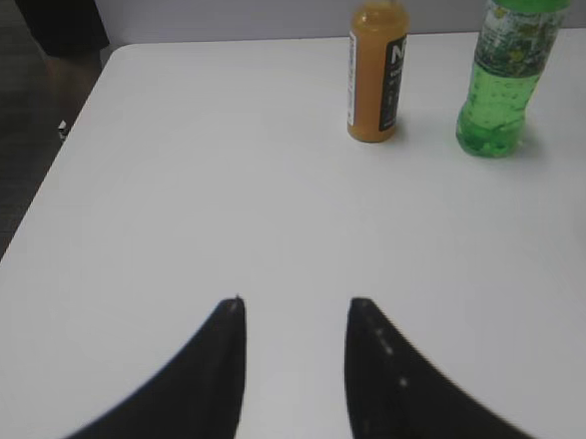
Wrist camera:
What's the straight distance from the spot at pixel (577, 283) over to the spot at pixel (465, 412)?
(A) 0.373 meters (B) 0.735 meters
A
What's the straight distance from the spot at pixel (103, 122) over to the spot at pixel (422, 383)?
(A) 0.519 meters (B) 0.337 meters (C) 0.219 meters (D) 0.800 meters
A
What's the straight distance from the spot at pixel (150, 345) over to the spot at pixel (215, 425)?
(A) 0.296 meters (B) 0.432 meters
A
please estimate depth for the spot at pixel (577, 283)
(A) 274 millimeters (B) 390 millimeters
B
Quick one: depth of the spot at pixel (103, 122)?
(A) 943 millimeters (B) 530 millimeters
B
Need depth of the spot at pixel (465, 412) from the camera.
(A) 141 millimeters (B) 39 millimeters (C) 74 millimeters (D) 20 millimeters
C
